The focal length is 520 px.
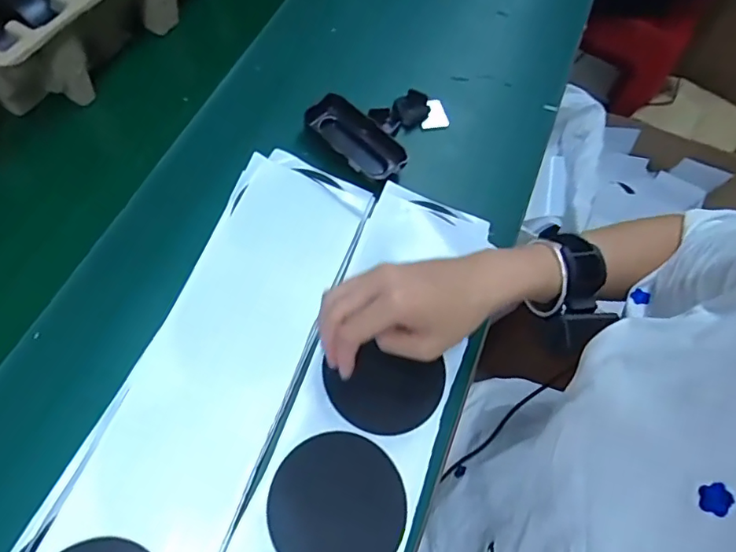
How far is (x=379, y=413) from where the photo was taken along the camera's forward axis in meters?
0.401

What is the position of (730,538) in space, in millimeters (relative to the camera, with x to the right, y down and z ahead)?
(140, 100, 214)

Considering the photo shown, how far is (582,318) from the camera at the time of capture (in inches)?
15.63

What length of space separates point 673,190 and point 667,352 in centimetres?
104.5

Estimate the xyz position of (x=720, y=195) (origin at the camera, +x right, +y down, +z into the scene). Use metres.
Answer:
(0.769, -0.179, 1.148)

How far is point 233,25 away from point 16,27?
300mm

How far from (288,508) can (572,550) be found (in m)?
0.189

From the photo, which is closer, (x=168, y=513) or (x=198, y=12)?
(x=168, y=513)

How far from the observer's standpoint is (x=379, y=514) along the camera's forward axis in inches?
15.01

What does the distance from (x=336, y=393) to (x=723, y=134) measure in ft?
4.449

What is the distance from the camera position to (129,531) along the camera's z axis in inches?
13.68

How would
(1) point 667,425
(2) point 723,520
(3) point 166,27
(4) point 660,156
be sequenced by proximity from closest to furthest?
(2) point 723,520 → (1) point 667,425 → (3) point 166,27 → (4) point 660,156

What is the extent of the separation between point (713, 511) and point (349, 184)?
36.5 cm

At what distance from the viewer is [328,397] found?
400 mm

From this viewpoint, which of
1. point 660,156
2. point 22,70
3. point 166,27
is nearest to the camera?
point 22,70

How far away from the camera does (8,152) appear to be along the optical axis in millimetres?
511

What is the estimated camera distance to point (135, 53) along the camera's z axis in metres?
0.551

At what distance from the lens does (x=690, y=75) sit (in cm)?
137.4

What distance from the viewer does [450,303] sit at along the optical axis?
0.359 m

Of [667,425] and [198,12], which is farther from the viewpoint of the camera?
[198,12]

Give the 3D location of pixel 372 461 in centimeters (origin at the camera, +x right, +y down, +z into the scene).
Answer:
(0.3, 13.4, 39.3)

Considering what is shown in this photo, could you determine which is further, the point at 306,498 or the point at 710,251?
the point at 306,498

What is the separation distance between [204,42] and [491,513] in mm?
599
